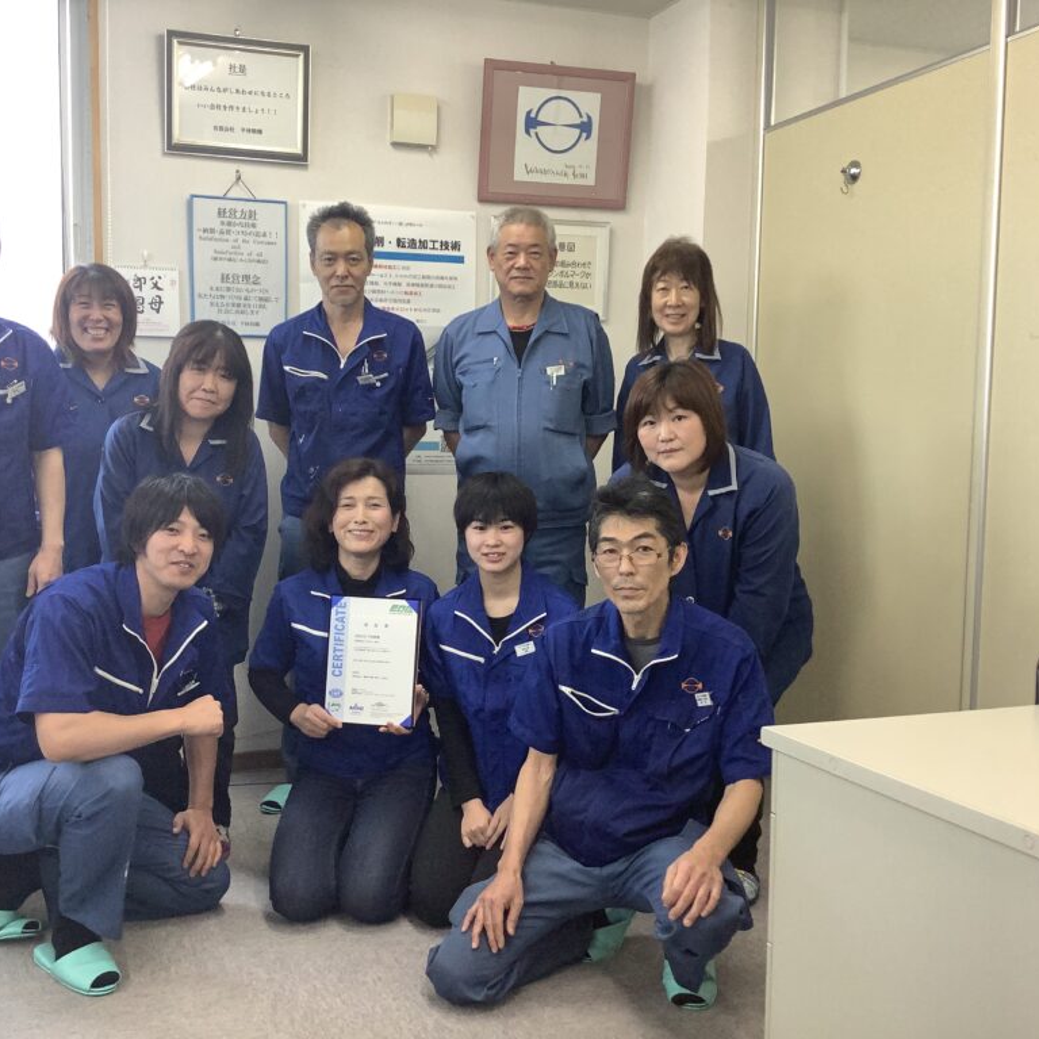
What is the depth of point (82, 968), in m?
2.49
